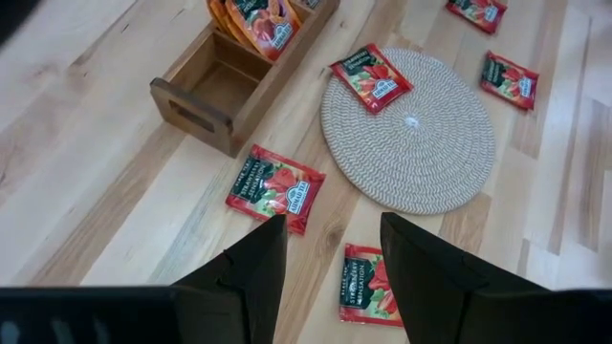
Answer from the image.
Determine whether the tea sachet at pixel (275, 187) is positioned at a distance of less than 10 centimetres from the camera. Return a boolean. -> false
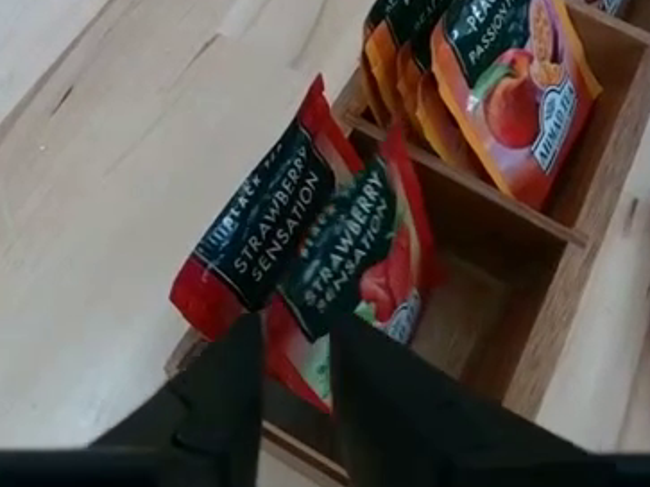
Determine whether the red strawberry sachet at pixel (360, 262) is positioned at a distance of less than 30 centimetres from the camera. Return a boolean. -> true
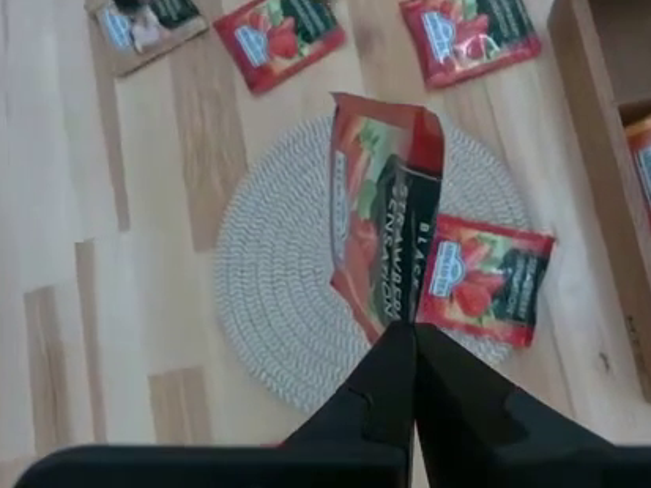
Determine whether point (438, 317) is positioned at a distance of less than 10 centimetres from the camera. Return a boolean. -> false
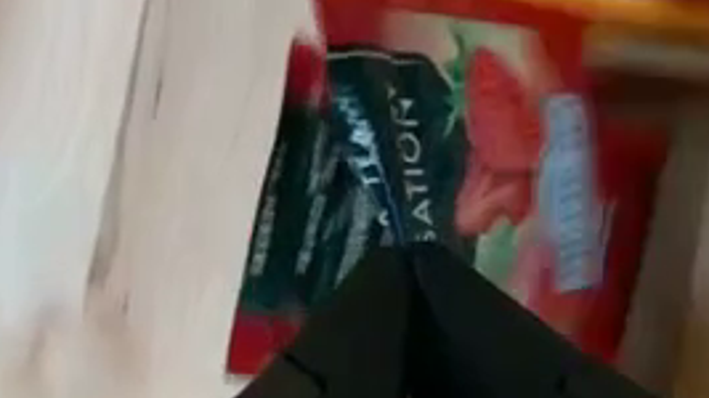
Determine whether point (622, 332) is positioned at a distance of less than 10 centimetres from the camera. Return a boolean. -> false
